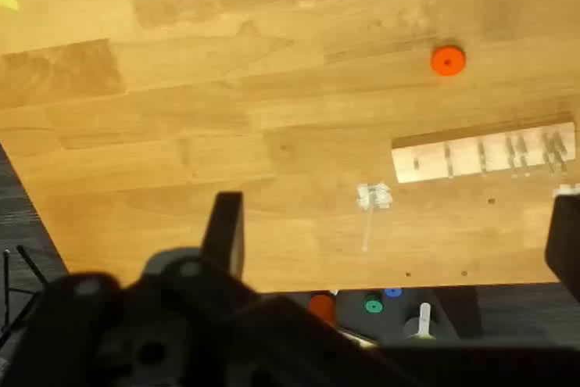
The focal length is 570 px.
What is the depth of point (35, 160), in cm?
85.5
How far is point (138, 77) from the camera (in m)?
0.75
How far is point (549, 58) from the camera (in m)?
0.65
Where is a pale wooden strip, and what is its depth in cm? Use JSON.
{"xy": [466, 160], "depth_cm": 72.9}
